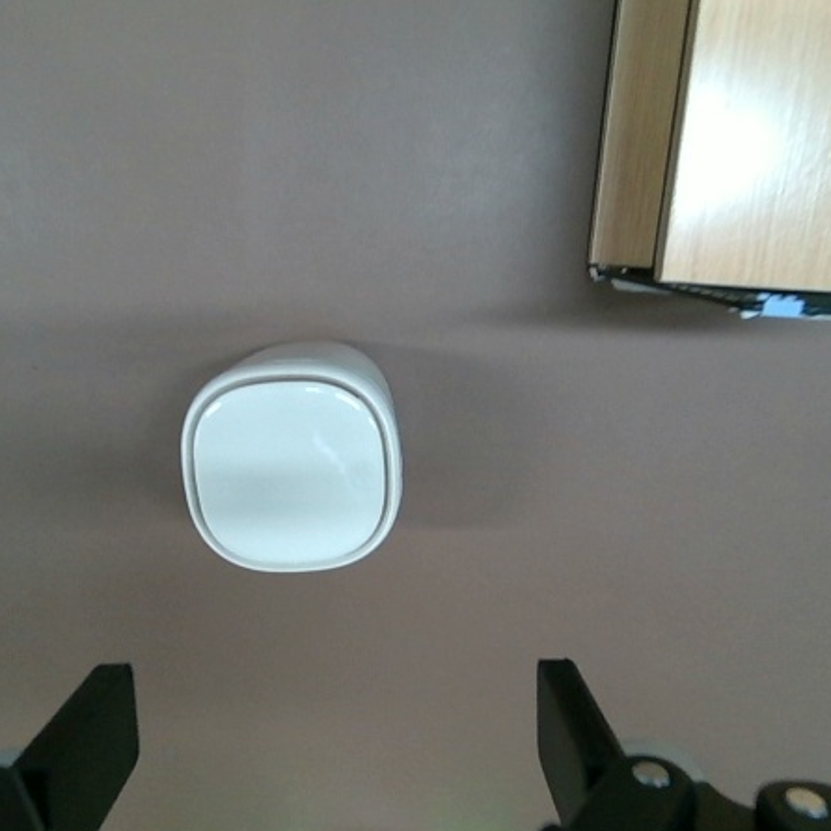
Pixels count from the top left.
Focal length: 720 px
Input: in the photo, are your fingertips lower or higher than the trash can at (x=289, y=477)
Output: lower
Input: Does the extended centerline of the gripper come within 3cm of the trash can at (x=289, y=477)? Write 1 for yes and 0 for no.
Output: 0
